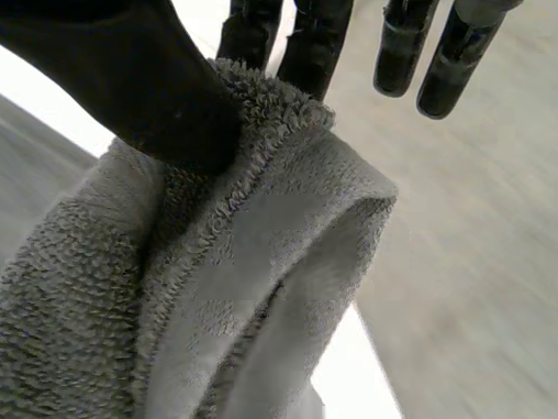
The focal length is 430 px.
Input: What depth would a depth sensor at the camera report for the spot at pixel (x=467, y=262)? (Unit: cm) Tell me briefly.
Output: Somewhere near 58.7 centimeters.
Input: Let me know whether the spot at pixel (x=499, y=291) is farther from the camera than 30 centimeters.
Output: Yep.
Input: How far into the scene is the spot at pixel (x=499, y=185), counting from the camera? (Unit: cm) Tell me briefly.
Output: About 59.2 centimeters.
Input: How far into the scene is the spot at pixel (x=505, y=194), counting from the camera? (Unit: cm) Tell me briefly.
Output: About 58.3 centimeters from the camera.
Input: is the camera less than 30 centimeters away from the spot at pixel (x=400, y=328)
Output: Nope.
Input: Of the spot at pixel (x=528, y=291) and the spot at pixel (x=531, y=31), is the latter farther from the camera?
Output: Yep.
